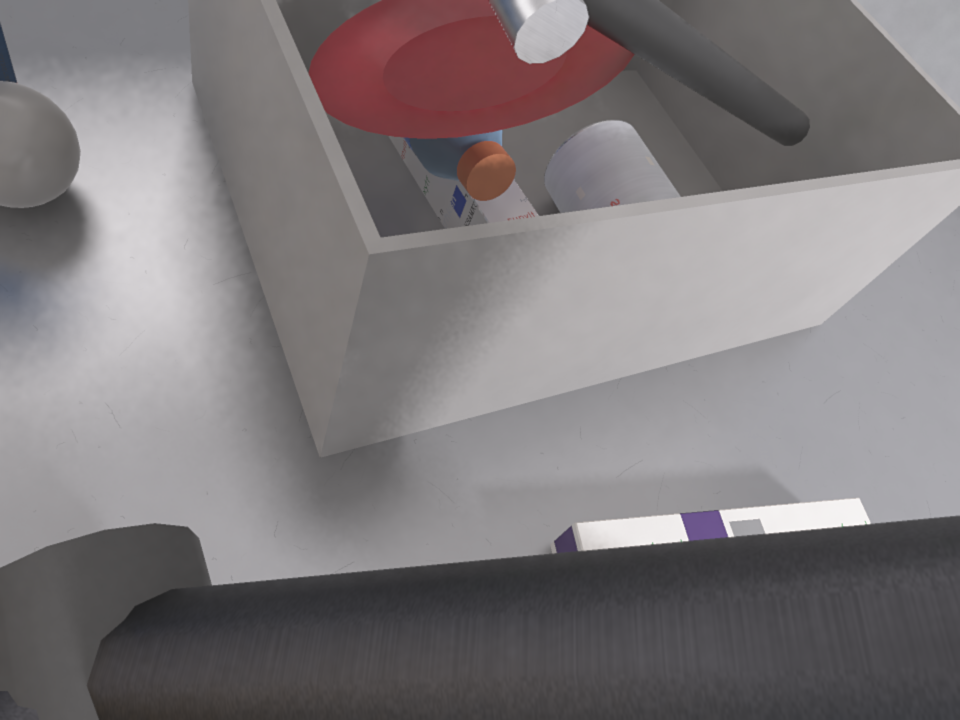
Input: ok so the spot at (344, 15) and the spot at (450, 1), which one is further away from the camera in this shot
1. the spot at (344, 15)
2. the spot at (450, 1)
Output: 1
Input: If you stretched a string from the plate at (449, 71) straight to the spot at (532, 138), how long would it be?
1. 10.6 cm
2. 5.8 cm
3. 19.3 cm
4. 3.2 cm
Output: 3
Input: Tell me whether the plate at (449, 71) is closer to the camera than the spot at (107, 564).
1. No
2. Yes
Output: 1
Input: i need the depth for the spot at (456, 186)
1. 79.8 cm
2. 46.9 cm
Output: 2
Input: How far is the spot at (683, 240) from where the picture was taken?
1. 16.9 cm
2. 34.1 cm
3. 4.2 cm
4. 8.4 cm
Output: 2
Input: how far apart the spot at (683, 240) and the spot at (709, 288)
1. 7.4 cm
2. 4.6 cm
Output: 1
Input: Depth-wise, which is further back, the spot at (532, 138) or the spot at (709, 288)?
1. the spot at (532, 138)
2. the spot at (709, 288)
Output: 1
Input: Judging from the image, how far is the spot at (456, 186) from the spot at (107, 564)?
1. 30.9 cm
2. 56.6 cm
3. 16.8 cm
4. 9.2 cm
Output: 1
